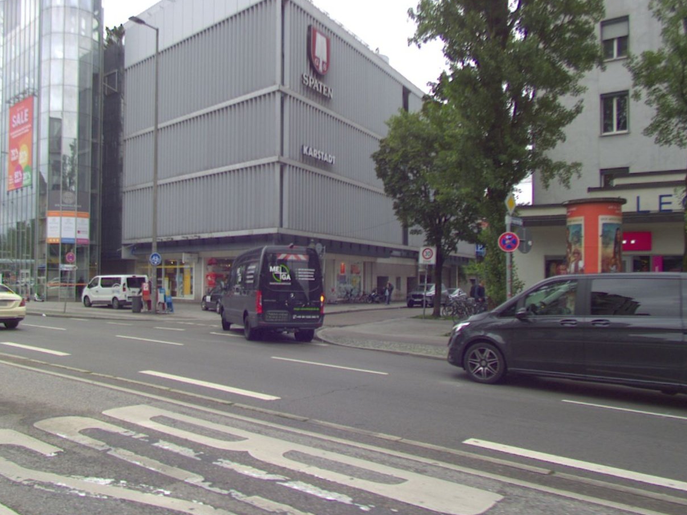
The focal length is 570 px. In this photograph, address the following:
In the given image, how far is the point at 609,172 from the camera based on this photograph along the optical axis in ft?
90.6

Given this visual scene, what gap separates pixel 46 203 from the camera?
3837 cm

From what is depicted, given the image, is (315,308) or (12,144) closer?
(315,308)

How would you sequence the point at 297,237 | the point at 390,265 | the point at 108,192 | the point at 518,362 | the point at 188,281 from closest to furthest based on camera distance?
the point at 518,362, the point at 297,237, the point at 188,281, the point at 108,192, the point at 390,265

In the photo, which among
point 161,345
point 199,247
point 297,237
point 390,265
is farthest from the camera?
point 390,265

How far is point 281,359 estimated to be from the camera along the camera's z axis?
490 inches

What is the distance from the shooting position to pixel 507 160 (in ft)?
58.2

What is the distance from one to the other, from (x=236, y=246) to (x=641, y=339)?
28.3 meters

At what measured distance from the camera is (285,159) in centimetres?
3264

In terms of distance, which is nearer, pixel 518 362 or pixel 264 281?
pixel 518 362

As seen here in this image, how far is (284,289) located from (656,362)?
8618 mm

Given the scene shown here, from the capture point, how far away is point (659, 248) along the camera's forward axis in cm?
2367

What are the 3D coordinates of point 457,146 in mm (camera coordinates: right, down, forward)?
(3607, -3509, 19337)

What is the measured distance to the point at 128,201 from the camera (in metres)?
41.4

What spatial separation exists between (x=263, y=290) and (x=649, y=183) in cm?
1677

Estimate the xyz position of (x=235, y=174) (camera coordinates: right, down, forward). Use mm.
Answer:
(-6560, -4916, 33893)

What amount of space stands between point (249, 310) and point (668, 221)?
15.8 metres

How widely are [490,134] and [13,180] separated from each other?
38997 millimetres

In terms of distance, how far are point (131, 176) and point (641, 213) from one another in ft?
108

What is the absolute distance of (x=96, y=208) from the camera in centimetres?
4062

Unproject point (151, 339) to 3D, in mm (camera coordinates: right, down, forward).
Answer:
(-5716, 2376, 16320)

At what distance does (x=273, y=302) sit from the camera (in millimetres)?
14780

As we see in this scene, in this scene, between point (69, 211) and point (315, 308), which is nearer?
point (315, 308)
